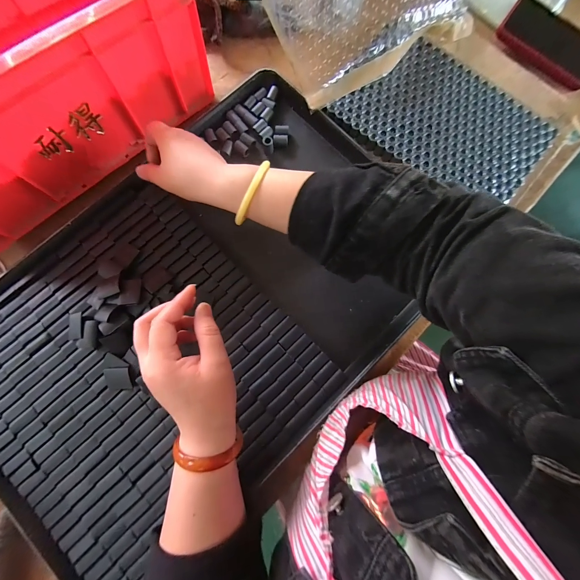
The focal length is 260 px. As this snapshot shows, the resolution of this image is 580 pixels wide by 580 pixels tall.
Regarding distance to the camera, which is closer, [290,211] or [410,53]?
[290,211]

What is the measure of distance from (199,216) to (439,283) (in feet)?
0.933

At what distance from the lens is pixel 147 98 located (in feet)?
1.064

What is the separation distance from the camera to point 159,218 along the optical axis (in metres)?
0.340

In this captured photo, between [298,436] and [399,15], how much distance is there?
0.544 m

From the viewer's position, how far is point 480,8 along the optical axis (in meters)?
0.428

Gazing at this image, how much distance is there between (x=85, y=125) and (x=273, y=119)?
0.233 metres

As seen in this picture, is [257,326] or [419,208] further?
[257,326]

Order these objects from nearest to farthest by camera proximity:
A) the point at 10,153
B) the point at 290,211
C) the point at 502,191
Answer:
the point at 290,211 < the point at 10,153 < the point at 502,191

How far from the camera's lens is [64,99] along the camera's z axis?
0.859 ft

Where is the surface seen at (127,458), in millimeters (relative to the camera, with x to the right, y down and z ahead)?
(-185, 193, 293)

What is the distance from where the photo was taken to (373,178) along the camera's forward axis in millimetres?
210

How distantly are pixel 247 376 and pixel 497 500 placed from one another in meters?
0.238

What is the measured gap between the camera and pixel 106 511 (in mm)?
284

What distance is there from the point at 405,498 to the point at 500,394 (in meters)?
0.104

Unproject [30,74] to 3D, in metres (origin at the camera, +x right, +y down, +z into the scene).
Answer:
(-0.230, -0.191, 0.228)

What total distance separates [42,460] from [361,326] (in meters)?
0.405

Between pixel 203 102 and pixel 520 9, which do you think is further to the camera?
pixel 520 9

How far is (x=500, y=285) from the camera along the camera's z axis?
6.24 inches

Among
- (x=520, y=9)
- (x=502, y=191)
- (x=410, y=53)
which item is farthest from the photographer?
(x=520, y=9)

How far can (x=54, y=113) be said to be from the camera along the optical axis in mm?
264

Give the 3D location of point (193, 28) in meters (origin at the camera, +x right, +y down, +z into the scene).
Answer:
(-0.114, -0.306, 0.300)

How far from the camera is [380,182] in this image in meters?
0.206
